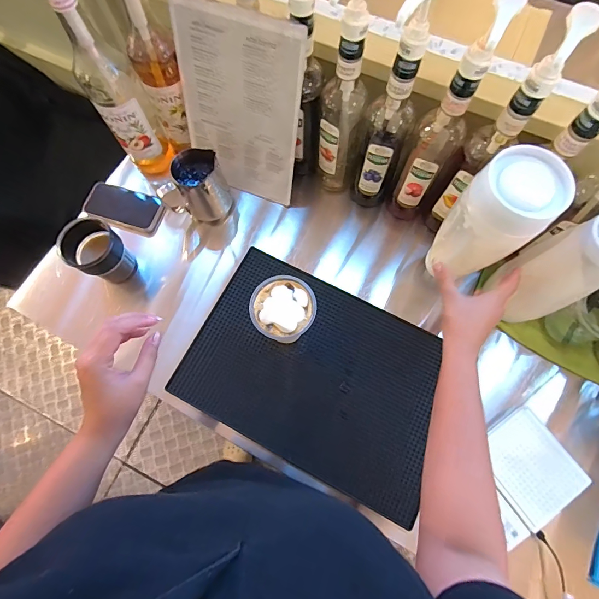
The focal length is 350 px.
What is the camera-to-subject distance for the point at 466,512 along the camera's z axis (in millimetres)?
358

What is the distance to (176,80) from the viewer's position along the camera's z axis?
58.2cm

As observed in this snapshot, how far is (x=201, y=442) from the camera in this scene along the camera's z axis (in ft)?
4.307

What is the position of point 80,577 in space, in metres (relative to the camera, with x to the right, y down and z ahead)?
(-0.120, 0.152, 0.190)

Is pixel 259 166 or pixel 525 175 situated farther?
pixel 259 166

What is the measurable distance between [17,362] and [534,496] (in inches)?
66.64

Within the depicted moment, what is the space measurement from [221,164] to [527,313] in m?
0.596

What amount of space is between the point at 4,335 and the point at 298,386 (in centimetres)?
143.8

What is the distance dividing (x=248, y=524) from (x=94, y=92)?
65.4 cm

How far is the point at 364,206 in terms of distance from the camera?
73.4 cm

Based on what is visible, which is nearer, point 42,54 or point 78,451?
point 78,451

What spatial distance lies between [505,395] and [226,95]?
3.292 feet

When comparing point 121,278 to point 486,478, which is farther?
point 121,278

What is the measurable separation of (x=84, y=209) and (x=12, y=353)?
1.063 metres

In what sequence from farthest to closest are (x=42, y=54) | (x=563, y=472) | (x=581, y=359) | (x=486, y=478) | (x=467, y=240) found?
(x=42, y=54) > (x=581, y=359) > (x=563, y=472) > (x=467, y=240) > (x=486, y=478)

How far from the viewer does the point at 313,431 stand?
0.582 m

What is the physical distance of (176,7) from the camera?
48.7cm

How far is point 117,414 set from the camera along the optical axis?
14.22 inches

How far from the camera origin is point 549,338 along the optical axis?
0.624 meters

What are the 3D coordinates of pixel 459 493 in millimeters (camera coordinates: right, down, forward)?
(168, 203, 369)

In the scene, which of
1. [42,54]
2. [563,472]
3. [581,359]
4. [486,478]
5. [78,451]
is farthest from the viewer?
[42,54]

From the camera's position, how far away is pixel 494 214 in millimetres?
413

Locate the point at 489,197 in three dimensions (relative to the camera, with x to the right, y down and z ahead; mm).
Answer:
(217, -117, 410)
